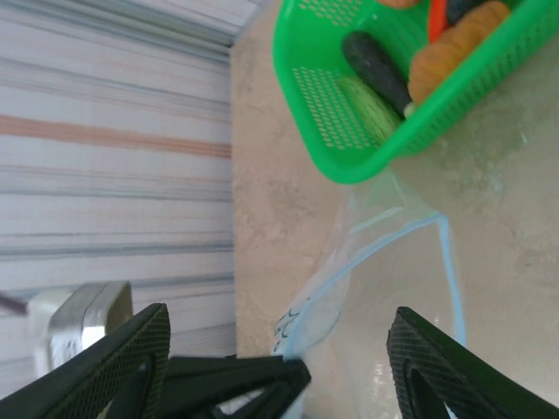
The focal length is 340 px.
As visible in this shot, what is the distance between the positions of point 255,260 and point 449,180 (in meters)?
0.409

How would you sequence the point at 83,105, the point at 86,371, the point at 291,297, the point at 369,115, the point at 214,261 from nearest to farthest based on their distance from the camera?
the point at 86,371 → the point at 369,115 → the point at 291,297 → the point at 83,105 → the point at 214,261

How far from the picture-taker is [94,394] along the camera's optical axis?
0.208 ft

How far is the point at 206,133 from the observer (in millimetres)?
798

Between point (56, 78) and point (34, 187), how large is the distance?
20.9 centimetres

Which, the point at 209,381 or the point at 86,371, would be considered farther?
the point at 209,381

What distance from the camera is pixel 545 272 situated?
26.7 cm

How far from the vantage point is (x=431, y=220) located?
0.350m

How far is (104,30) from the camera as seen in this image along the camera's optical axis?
69.5 centimetres

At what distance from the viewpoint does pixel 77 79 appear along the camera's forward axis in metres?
0.662

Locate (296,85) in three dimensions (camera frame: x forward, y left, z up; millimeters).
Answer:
(405, -23, 144)

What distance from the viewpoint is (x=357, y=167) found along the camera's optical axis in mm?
313

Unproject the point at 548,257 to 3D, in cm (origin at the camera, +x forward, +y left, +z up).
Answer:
(26.5, -21.1, -3.9)

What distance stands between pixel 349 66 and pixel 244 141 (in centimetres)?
31.5

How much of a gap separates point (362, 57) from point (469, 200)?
19.2 cm

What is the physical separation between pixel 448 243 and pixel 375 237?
9.1 cm

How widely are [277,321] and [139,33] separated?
65.5cm

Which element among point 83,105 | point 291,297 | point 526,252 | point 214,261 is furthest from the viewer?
point 214,261

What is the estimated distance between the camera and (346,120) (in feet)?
1.307

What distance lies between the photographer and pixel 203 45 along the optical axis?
0.798 meters

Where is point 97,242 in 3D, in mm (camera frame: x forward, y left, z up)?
(657, 346, -67)

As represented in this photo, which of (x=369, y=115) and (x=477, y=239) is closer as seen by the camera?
(x=477, y=239)

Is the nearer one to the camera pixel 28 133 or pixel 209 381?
pixel 209 381
